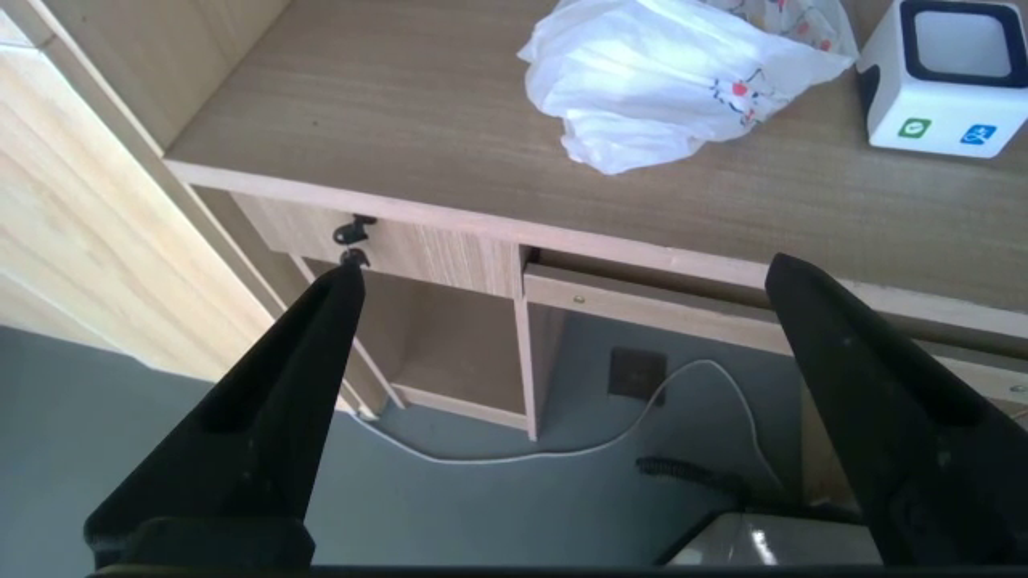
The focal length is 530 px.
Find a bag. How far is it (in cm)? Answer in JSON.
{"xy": [675, 81], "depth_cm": 37.1}
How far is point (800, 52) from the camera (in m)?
0.367
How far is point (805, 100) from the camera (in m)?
0.478
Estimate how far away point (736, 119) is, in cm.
38.5
